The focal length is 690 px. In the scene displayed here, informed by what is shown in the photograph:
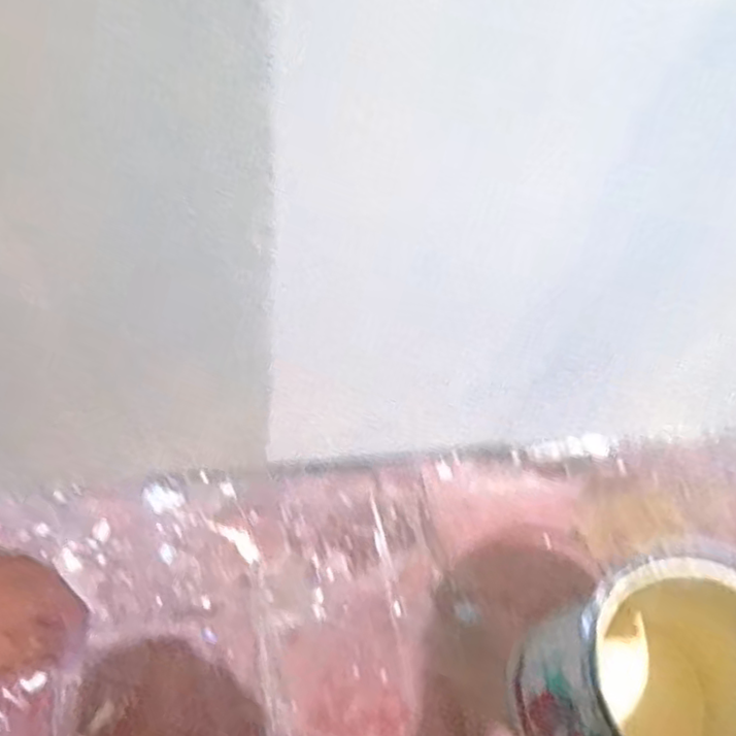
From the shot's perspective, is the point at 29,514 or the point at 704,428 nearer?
the point at 29,514

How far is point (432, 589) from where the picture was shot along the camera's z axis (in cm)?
71.4

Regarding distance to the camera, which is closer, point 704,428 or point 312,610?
point 312,610

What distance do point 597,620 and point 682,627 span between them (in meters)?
0.189

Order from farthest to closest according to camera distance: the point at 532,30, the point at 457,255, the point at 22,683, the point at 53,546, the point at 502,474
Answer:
the point at 502,474 → the point at 53,546 → the point at 22,683 → the point at 457,255 → the point at 532,30

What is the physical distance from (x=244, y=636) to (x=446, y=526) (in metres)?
0.249

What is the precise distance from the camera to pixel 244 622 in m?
0.666

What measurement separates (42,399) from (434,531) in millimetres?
426

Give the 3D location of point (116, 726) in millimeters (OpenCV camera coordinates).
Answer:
(-238, 338, 594)

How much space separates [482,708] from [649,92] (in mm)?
535

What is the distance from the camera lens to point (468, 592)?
2.375ft

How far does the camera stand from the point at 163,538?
2.277 feet

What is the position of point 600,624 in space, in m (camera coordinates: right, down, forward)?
(0.178, 0.202, 0.542)

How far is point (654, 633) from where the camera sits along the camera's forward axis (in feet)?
2.241

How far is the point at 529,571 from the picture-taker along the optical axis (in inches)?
29.33

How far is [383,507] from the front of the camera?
75.3 centimetres

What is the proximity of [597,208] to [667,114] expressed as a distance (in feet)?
0.241

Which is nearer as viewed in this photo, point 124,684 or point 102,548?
point 124,684

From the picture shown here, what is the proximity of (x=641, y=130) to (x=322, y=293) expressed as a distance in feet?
0.732

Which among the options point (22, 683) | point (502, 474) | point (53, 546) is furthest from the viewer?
point (502, 474)

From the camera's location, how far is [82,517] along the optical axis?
2.266 ft

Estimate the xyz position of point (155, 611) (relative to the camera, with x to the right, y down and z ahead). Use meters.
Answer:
(-0.216, 0.246, 0.654)

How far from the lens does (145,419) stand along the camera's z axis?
26.73 inches
